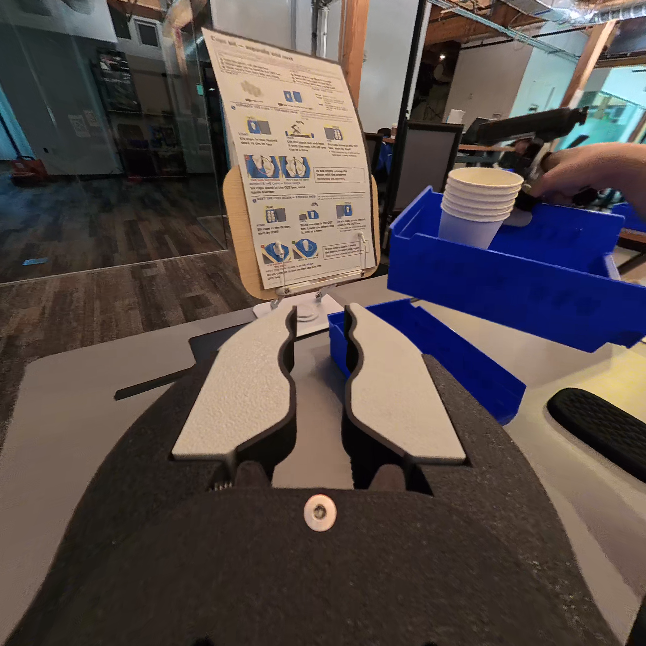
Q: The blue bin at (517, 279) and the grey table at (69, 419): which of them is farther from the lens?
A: the grey table
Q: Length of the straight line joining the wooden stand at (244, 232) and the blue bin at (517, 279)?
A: 42 centimeters
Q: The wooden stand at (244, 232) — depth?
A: 48 centimeters
